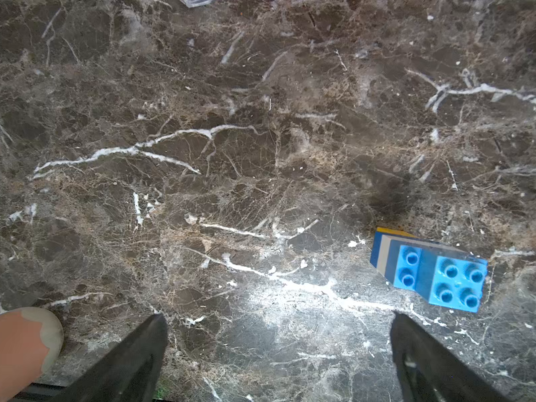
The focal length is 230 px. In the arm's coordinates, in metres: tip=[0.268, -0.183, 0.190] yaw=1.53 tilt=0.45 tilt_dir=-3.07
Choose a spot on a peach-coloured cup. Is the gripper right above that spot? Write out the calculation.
Peach-coloured cup: at (17, 356)
Going straight down, the gripper lands at: (286, 242)
Error right in the image: about -0.303 m
Error up in the image: about -0.112 m
Image right, in the arm's axes = (cos(yaw), sin(yaw)) = (cos(1.53), sin(1.53)) = (0.041, 0.999)
Image up, in the arm's axes = (-sin(yaw), cos(yaw)) = (-0.999, 0.041)
Move = error right * image right + error up * image up = -0.303 * (0.041, 0.999) + (-0.112) * (-0.999, 0.041) = (0.099, -0.307) m
New position = tip + move = (0.268, -0.183) + (0.099, -0.307) = (0.367, -0.490) m
Length of the move = sqrt(0.099^2 + (-0.307)^2) = 0.323 m
Lined up (within 0.02 m)? 0.323 >= 0.02, so no
